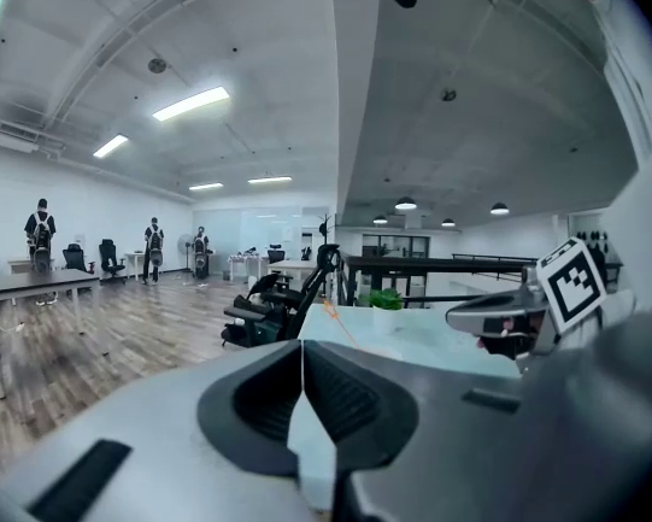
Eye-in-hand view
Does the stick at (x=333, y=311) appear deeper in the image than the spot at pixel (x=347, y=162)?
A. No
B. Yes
A
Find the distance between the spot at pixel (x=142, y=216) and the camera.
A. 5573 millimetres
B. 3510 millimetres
B
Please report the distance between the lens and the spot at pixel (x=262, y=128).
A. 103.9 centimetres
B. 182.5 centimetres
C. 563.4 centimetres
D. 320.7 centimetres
D
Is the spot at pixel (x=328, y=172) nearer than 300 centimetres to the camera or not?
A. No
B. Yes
A
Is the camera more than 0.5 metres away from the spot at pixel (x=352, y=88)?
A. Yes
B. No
A
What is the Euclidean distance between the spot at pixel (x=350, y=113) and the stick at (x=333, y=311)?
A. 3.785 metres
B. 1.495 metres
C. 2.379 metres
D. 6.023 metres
B
